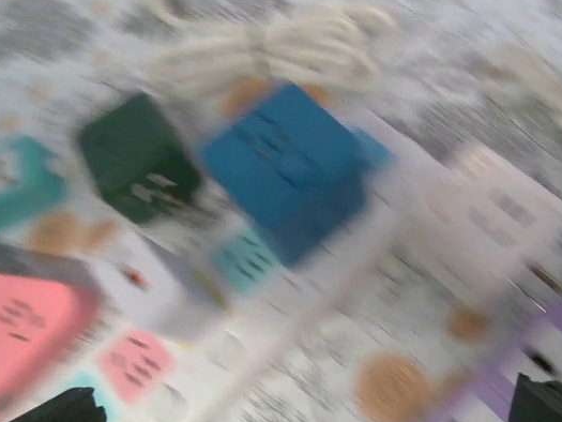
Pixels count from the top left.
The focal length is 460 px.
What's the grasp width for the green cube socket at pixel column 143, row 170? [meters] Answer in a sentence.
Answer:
The width of the green cube socket at pixel column 143, row 170 is 0.055 m.
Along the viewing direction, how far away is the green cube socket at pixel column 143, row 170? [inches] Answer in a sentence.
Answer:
The z-distance from the camera to the green cube socket at pixel column 143, row 170 is 10.6 in.
